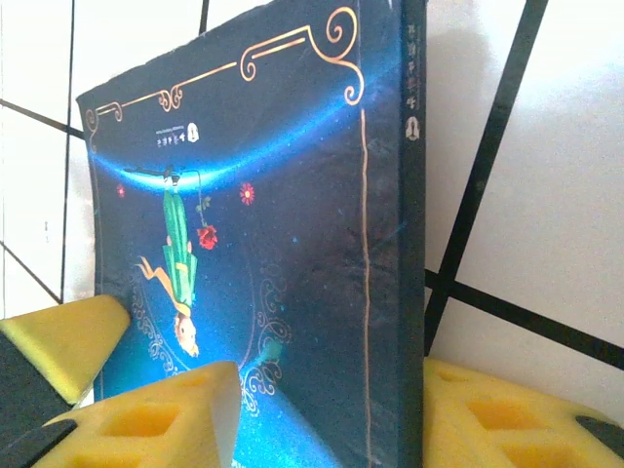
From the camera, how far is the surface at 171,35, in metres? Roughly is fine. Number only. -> 0.14
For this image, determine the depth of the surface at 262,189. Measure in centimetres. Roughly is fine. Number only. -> 9
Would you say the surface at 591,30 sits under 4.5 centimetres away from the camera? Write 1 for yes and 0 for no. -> 0
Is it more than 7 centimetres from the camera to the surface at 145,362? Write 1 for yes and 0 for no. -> 1
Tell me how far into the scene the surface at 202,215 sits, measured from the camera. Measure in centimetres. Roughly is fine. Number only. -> 11
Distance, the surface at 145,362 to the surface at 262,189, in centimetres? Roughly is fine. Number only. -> 10
